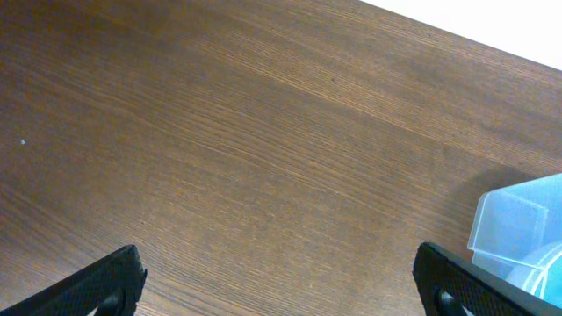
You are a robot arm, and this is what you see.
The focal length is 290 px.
Query: Tell me the sideways offset of the container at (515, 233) relative to the end effector.
Result: right: 10.2in
Query: How far ahead of the fingertips is the container, measured along the gripper's pointing direction?
Result: 6.8in
